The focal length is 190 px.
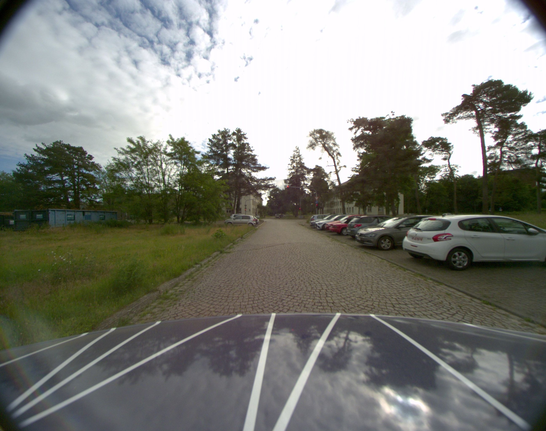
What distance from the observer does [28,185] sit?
127 feet

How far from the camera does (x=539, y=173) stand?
113 feet

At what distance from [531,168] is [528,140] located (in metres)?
5.92

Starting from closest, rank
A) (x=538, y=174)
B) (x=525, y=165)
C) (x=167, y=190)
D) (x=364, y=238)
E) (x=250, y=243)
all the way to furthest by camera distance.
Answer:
(x=364, y=238), (x=250, y=243), (x=167, y=190), (x=538, y=174), (x=525, y=165)

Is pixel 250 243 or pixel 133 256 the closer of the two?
pixel 133 256

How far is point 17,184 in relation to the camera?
4511 cm

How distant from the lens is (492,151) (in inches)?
1718

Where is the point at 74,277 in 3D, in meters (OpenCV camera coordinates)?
(-4.34, 1.31, 4.16)

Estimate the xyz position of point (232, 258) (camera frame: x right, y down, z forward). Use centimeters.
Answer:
(-157, 157, 733)

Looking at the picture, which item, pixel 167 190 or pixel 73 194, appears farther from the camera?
pixel 73 194

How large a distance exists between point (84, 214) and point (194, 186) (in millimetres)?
9630

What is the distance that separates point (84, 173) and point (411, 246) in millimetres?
62150

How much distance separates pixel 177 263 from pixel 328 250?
20.1 ft

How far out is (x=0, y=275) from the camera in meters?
4.70

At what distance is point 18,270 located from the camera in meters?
5.20

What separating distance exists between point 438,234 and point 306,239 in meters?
7.30

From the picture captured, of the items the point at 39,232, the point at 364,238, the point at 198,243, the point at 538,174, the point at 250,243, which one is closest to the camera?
the point at 364,238

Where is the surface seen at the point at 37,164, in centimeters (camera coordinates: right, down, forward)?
(-4931, -1105, 3991)

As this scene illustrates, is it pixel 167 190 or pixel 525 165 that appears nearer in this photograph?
pixel 167 190

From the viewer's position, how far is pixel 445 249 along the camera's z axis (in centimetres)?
515

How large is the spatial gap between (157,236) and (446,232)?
1545cm

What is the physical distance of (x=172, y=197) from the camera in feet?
69.7

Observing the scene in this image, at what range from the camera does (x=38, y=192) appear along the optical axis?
3834 cm
